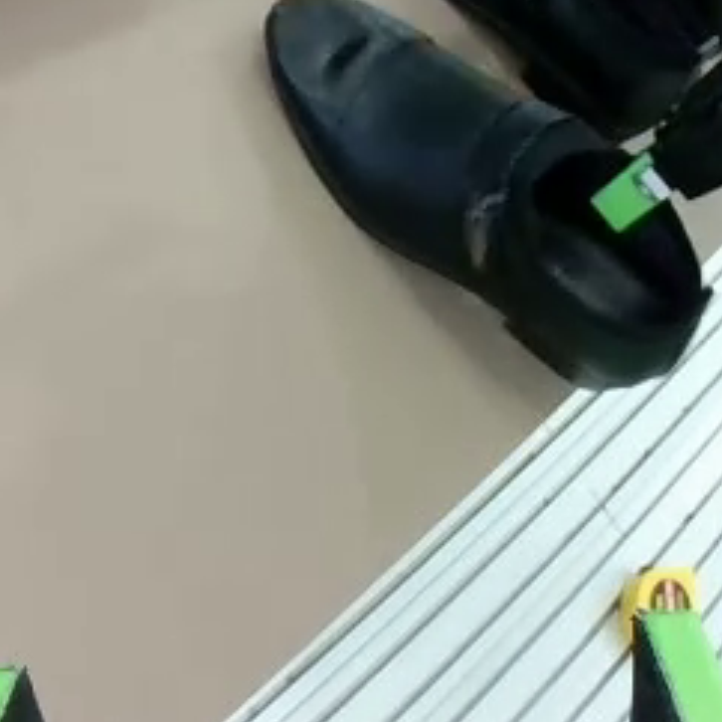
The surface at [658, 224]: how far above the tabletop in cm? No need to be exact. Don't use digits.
Ten centimetres.
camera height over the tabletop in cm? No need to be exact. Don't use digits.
Forty-four centimetres.
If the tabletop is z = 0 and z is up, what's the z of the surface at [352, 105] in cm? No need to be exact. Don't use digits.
Three centimetres.
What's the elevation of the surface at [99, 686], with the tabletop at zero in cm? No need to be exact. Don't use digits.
Zero centimetres.
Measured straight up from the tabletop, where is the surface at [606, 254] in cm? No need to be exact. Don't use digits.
Eight centimetres.
